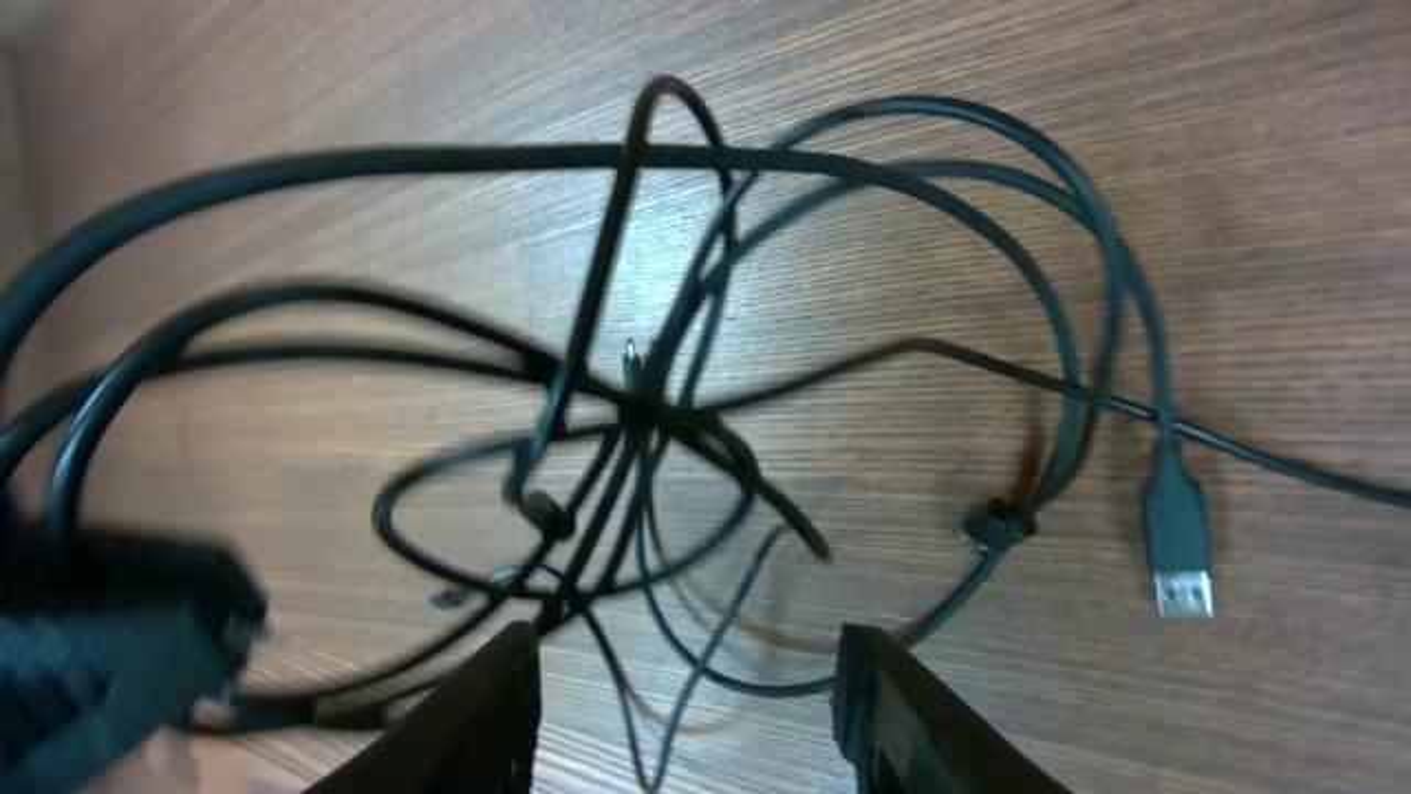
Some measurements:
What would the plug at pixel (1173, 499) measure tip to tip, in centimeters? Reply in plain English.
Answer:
The length of the plug at pixel (1173, 499) is about 4.7 cm.
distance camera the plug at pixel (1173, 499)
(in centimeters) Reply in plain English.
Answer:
From the lens, the plug at pixel (1173, 499) is about 18.9 cm away.
